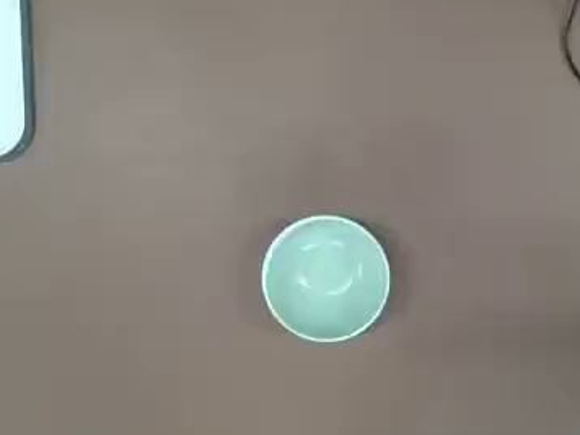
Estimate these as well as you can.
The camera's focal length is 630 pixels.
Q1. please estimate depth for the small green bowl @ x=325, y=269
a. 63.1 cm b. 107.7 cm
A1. a.

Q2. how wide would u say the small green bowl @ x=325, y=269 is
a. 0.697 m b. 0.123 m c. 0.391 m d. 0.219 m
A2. b.

